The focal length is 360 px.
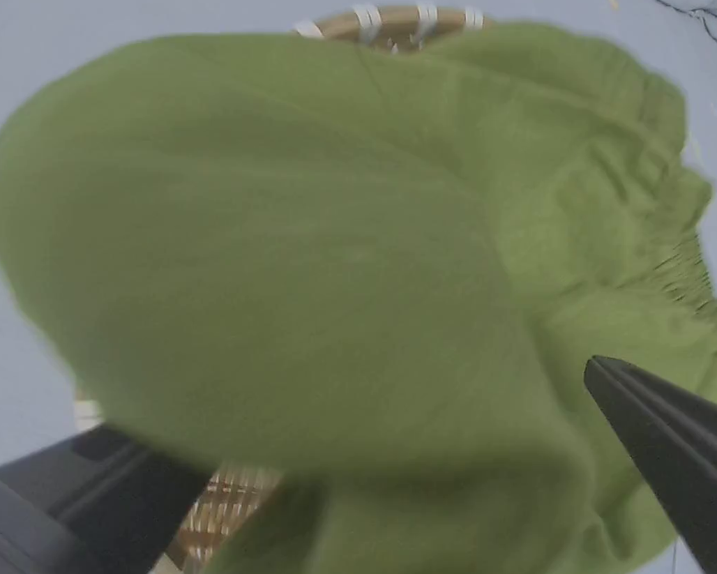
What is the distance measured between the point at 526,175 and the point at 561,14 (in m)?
0.288

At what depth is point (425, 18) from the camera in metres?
0.121

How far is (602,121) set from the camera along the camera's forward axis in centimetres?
12.8

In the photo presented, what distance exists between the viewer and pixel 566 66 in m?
0.123

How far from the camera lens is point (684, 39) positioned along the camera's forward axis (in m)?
0.383

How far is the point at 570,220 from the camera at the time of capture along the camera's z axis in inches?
5.51

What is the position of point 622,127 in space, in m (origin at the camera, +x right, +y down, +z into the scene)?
(0.122, -0.069, 0.128)

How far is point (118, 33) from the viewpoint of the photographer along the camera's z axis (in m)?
0.147

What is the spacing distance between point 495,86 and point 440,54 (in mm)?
26

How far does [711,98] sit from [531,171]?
641 mm

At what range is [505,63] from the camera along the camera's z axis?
0.124 meters

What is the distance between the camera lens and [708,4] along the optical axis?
16.03 inches

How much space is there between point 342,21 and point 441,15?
48 mm

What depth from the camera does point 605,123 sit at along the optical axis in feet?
0.421

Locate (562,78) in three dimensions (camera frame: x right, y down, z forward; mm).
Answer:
(90, -90, 125)

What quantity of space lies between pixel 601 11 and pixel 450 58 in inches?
15.05

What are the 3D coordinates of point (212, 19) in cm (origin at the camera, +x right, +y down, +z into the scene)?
(-8.9, -14.1, 16.1)
